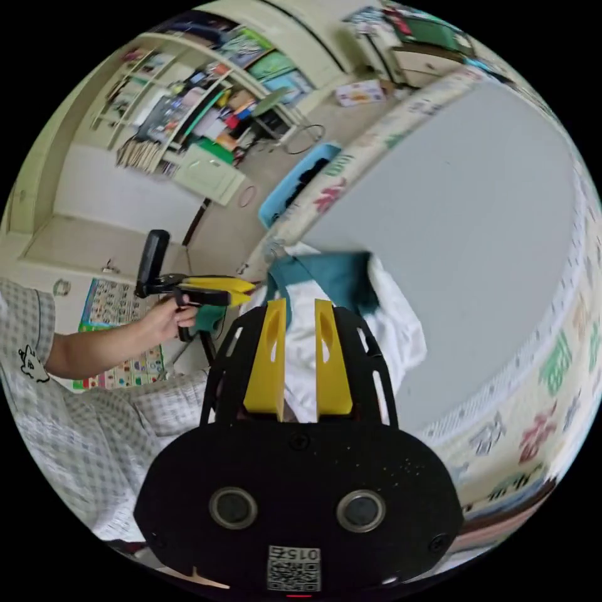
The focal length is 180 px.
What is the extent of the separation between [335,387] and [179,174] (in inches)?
90.44

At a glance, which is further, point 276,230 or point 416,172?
point 276,230

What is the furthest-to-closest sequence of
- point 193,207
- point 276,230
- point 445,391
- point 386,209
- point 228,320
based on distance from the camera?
point 193,207, point 228,320, point 276,230, point 386,209, point 445,391

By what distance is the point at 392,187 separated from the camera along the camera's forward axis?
0.976 ft

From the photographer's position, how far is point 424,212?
0.856ft

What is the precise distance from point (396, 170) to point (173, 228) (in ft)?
9.85

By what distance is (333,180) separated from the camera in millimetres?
389

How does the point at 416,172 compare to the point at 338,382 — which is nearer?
the point at 338,382

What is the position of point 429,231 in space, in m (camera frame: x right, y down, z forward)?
(0.230, -0.139, 0.256)

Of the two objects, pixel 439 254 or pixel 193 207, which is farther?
pixel 193 207

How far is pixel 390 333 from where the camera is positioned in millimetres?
282

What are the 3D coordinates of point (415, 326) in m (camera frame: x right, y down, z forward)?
(0.188, 0.032, 0.261)

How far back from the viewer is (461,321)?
0.22 meters

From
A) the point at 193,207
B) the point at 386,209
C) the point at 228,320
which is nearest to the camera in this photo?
the point at 386,209

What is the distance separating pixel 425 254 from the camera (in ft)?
0.85

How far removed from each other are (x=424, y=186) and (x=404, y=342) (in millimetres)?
314

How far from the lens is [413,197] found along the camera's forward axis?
10.74 inches

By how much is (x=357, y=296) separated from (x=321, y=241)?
0.500ft

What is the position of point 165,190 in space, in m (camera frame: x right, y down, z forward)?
(-1.866, -1.572, 1.650)

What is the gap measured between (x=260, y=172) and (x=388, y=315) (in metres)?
1.99

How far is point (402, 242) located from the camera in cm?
28.4

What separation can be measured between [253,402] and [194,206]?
117.31 inches

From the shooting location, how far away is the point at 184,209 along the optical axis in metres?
2.02
